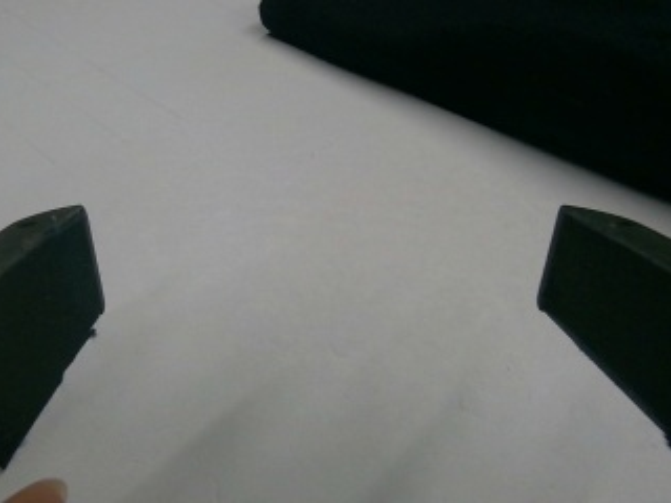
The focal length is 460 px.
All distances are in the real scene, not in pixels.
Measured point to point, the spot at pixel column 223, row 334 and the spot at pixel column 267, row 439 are 1.4 inches apart.
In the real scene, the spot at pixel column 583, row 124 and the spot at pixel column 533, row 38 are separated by 1.8 inches, point to point.
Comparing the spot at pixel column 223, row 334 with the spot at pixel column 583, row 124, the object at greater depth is the spot at pixel column 583, row 124.
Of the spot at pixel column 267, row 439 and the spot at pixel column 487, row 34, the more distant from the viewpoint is the spot at pixel column 487, row 34.
